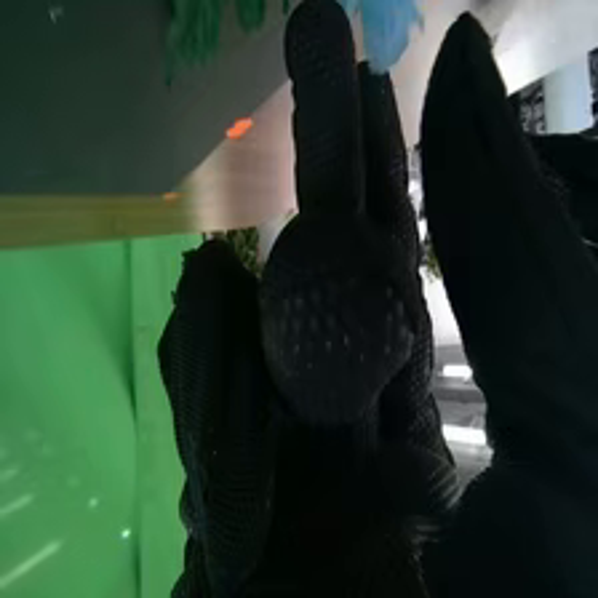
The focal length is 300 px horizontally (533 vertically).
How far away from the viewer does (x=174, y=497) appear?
125.7 centimetres

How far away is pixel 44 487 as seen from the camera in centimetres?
97.1

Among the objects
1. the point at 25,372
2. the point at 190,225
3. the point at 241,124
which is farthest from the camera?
the point at 25,372

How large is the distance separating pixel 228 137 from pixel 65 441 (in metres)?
1.133

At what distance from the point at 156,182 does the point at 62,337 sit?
1.022 meters

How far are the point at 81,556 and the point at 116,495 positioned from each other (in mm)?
141

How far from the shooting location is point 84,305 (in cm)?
106.0

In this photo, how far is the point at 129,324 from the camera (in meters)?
1.174

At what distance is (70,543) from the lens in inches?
40.09

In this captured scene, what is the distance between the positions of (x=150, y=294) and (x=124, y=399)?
9.72 inches

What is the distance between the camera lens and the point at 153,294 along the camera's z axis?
1.233 metres

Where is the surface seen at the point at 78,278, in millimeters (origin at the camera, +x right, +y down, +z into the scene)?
(-784, -35, 1049)

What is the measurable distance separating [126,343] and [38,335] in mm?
264

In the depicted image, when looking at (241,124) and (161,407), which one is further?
(161,407)

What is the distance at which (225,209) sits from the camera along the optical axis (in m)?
0.392

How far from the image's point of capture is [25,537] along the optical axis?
93.3 cm

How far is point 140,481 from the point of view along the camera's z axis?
1.174 metres

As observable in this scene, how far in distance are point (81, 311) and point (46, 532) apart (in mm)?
415

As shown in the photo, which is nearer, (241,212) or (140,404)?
(241,212)

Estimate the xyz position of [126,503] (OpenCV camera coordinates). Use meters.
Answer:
(-0.672, 0.445, 1.146)

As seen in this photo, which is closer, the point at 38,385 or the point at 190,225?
the point at 190,225

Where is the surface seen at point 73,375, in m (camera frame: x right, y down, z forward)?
(-0.791, 0.152, 1.034)

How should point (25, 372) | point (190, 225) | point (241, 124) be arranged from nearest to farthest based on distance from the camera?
1. point (241, 124)
2. point (190, 225)
3. point (25, 372)
